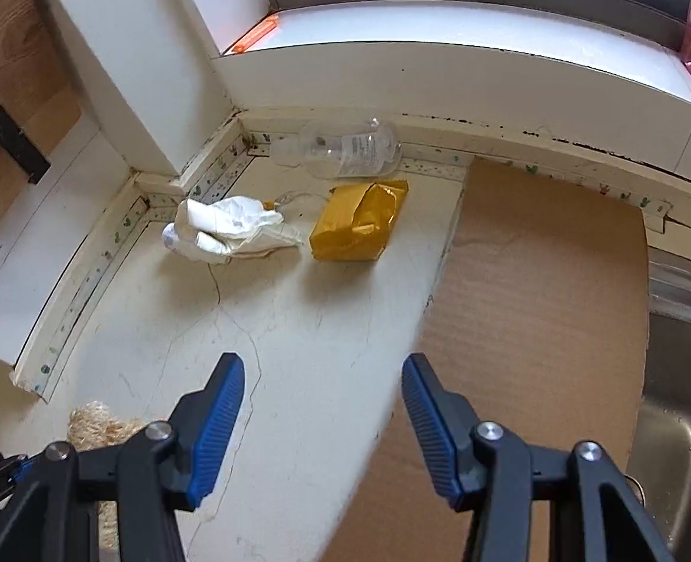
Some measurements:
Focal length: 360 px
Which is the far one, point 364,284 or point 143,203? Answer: point 143,203
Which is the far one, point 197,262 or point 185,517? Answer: point 197,262
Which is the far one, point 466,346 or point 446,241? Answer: point 446,241
